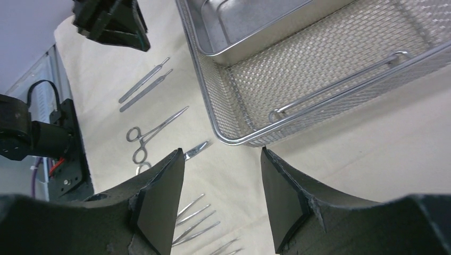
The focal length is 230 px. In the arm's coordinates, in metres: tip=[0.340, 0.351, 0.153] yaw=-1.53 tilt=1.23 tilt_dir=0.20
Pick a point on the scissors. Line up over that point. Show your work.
Scissors: at (140, 137)
Spot straight below the gripper: (269, 175)
Error right in the picture ~ -0.211 m
Error up in the picture ~ 0.071 m
Picture right, in the arm's axes = (cos(yaw), sin(yaw)) = (cos(-1.53), sin(-1.53)) = (0.041, -0.999)
Picture up, in the arm's axes = (-sin(yaw), cos(yaw)) = (0.999, 0.041)
Move = error right * picture right + error up * picture up = -0.211 * (0.041, -0.999) + 0.071 * (0.999, 0.041) = (0.062, 0.214) m
Goal = tip + move = (0.340, 0.351) + (0.062, 0.214) = (0.402, 0.565) m
Length of the move = sqrt(0.062**2 + 0.214**2) = 0.223 m
Lined up before the move (within 0.02 m)? 0.223 >= 0.02, so no
